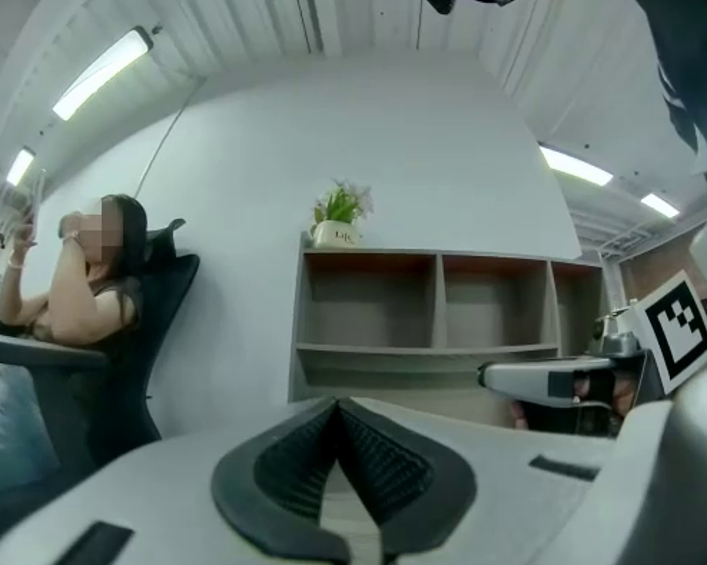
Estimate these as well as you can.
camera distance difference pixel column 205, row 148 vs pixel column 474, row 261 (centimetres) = 33.7
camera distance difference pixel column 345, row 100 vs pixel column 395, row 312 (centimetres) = 30.1
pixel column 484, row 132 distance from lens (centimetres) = 79.3
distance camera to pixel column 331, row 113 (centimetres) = 84.2
